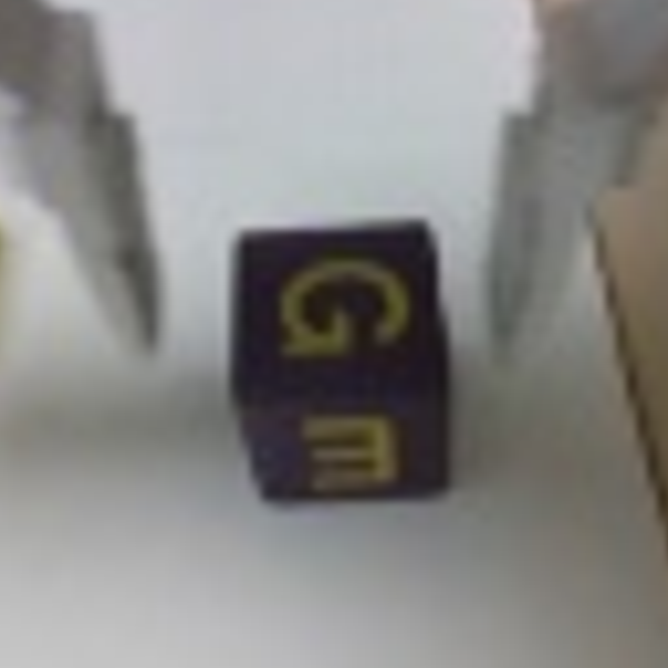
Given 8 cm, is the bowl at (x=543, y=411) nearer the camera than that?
no bowl visible
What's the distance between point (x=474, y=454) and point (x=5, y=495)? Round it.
9 cm
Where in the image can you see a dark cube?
(x=349, y=360)
